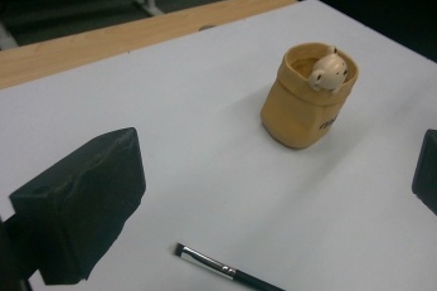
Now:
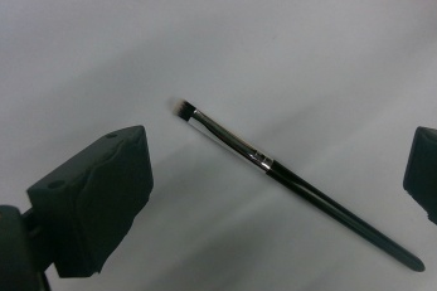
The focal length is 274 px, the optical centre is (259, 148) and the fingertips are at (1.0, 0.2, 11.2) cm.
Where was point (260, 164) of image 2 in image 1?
[227, 272]
